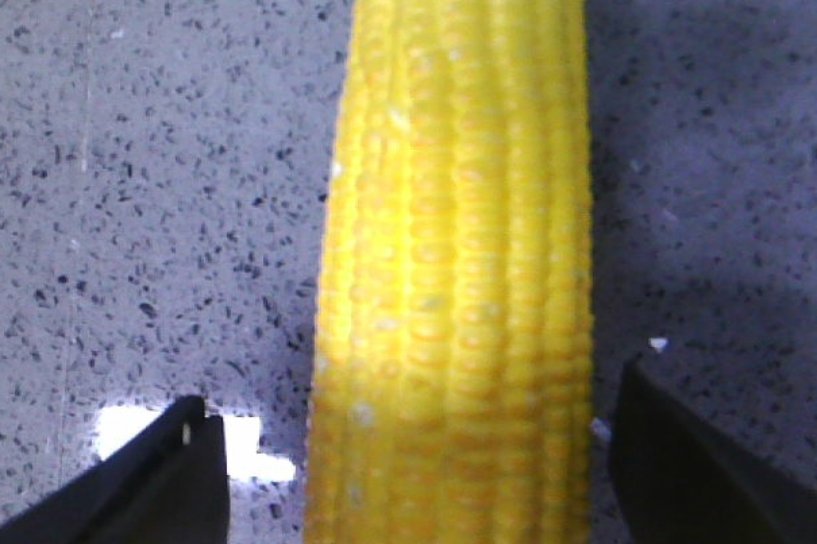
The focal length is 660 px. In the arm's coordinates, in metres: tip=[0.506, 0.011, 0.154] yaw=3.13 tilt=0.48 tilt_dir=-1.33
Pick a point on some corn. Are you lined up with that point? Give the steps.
Corn: at (454, 286)
Spot straight below the gripper: (419, 439)
Error right in the picture ≈ 0.008 m
Error up in the picture ≈ 0.025 m
Picture right, in the arm's axes = (cos(yaw), sin(yaw)) = (cos(3.13), sin(3.13)) = (-1.000, 0.012)
Picture up, in the arm's axes = (-sin(yaw), cos(yaw)) = (-0.012, -1.000)
Move = error right × picture right + error up × picture up = 0.008 × (-1.000, 0.012) + 0.025 × (-0.012, -1.000) = (-0.008, -0.025) m
Target = tip + move = (0.506, 0.011) + (-0.008, -0.025) = (0.498, -0.014) m
Length of the move = √((-0.008)² + (-0.025)²) = 0.026 m
Lined up (within 0.02 m)? 0.026 ≥ 0.02, so no
